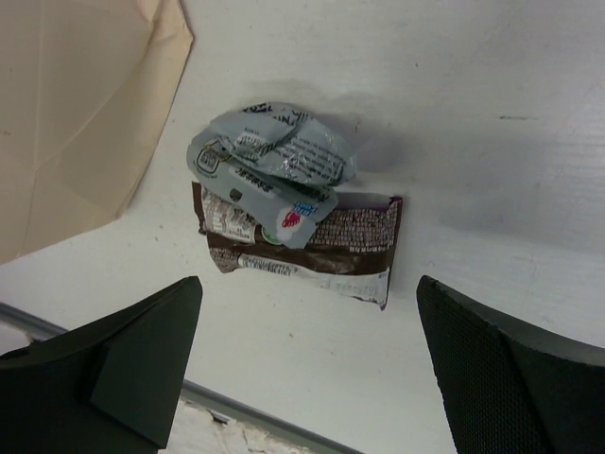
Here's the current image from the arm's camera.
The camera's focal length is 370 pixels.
Within 0.05 m, is the end effector aimed at the packet @ column 347, row 255?
Answer: Yes
Depth of the packet @ column 347, row 255 from the viewer in m? Digits only.
Answer: 0.174
Give me the side offset to the paper bag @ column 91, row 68, measured from the fingertips. Report lengths in m. Digits only. Use signs: + is left.
Answer: 0.096
Going 0.1 m along the direction the fingers point: short of the paper bag still?
Answer: No
